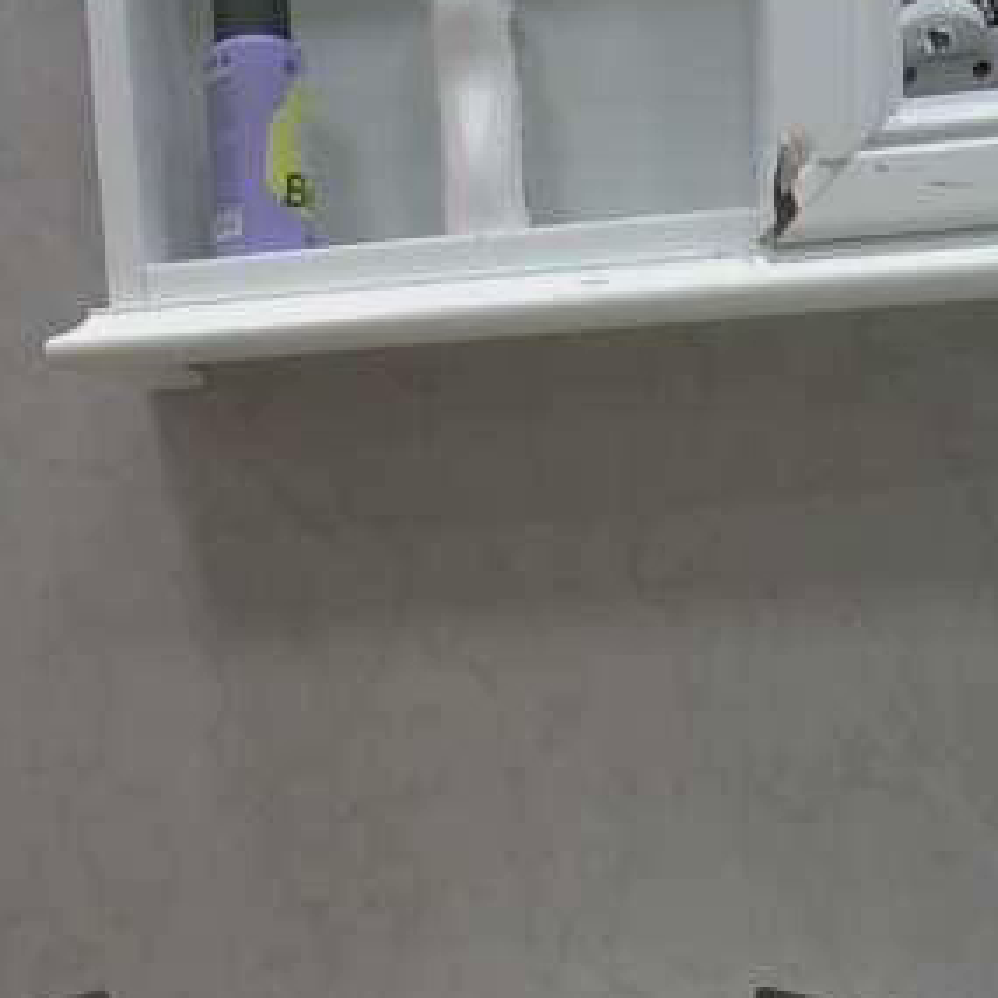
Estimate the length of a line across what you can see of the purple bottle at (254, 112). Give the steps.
True size ≈ 4.0 cm
Opposite edges: (210, 115), (301, 109)
Apparent size = √((301 − 210)² + (115 − 109)²) = 91 px
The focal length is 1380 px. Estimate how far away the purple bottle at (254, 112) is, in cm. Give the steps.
Depth = focal length × true size ÷ apparent size = 1380 × 4.0 ÷ 91 = 60.7 cm
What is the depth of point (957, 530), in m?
0.63
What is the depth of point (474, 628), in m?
0.68
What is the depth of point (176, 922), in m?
0.73
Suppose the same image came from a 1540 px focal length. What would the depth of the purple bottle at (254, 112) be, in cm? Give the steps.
Depth = focal length × true size ÷ apparent size = 1540 × 4.0 ÷ 91 = 67.7 cm
